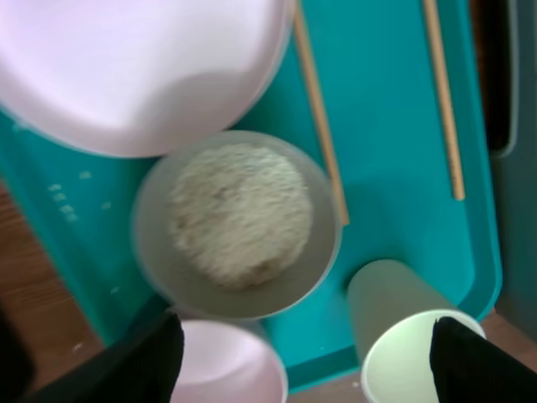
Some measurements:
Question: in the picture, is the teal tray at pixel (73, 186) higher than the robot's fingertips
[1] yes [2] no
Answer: 1

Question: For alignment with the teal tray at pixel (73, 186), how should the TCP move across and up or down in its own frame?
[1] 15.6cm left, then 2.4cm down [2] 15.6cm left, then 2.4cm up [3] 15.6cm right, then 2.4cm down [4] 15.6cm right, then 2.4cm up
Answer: 1

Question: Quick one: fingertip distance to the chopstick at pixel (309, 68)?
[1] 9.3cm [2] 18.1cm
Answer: 2

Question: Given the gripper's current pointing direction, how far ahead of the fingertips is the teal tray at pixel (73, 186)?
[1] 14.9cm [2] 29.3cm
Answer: 1

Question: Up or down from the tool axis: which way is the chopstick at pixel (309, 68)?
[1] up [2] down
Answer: 1

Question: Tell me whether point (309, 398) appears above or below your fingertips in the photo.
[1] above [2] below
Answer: 2

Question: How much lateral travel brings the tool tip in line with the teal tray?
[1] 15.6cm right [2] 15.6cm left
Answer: 2

